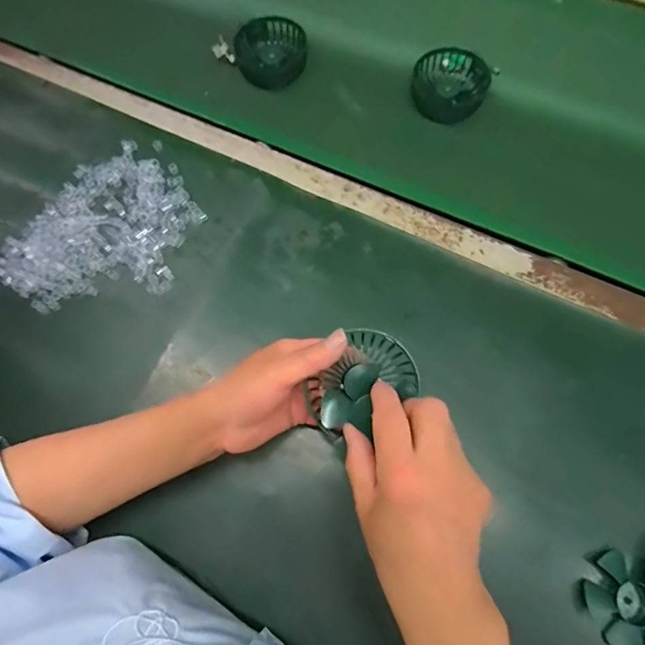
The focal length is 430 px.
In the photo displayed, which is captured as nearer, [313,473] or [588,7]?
[313,473]

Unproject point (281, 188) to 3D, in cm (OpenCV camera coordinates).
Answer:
(-4.6, -14.9, 47.9)

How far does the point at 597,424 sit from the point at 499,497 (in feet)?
0.362

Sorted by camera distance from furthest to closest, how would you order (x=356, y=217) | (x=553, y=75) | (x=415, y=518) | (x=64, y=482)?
(x=553, y=75) → (x=356, y=217) → (x=64, y=482) → (x=415, y=518)

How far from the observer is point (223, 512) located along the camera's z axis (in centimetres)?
36.9

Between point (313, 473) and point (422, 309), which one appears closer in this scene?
point (313, 473)

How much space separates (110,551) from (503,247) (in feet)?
1.446

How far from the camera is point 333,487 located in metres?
0.385

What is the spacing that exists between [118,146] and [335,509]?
45.3cm

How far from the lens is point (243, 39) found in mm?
541

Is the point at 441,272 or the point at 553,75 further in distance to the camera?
the point at 553,75

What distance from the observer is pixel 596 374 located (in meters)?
0.401

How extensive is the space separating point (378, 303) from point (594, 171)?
352mm

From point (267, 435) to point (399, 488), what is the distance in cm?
13.8

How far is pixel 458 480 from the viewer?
0.841 ft

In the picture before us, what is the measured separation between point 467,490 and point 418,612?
0.244 feet

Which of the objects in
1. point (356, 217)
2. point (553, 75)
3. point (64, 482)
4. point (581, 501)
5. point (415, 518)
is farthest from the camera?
point (553, 75)

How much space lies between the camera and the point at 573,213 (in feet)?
1.830

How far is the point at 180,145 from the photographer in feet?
1.635

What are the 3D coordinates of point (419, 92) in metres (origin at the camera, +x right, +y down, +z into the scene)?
(0.115, -0.273, 0.513)

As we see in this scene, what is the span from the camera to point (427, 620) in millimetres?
247

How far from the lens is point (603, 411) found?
0.392m

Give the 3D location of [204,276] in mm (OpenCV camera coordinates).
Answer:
(-124, -48, 452)
